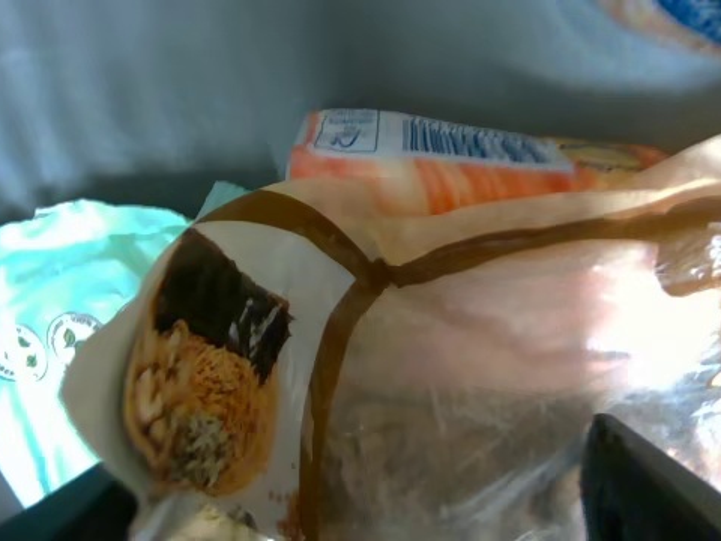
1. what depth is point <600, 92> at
97 mm
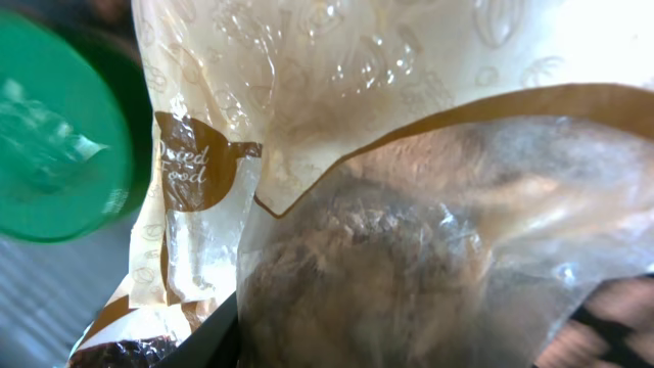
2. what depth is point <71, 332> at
213 mm
